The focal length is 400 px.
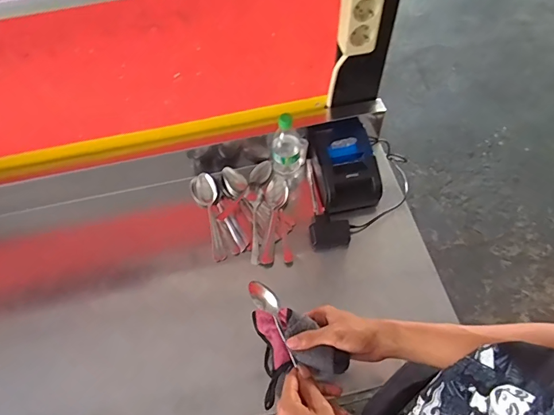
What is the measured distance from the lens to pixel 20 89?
64.8cm

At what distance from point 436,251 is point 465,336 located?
48.90 inches

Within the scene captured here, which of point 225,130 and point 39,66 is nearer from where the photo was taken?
point 39,66

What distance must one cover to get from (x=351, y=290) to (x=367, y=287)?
1.12 inches

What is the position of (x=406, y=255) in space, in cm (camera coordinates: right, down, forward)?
(23.8, 9.0, 73.9)

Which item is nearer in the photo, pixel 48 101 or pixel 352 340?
pixel 352 340

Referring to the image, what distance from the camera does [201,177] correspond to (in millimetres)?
795

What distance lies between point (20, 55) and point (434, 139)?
5.893ft

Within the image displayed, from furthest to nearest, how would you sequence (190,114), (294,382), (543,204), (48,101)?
1. (543,204)
2. (190,114)
3. (48,101)
4. (294,382)

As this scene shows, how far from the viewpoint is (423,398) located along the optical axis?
1.467 ft

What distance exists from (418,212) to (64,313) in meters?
1.477

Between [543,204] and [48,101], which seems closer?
[48,101]

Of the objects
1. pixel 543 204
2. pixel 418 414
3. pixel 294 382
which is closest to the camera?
pixel 418 414

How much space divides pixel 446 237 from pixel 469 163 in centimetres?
42.2

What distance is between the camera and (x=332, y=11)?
63.1 centimetres

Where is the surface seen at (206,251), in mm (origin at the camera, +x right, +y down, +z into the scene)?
(-151, 95, 866)

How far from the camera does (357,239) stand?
0.751 m

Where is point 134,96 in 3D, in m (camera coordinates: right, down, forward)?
(-0.250, -0.196, 0.709)

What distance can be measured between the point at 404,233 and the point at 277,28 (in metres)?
0.427

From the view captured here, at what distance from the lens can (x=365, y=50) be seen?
2.179 ft

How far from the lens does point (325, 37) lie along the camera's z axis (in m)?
0.661

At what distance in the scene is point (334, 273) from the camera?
2.406 feet

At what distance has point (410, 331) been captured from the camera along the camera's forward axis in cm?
50.2
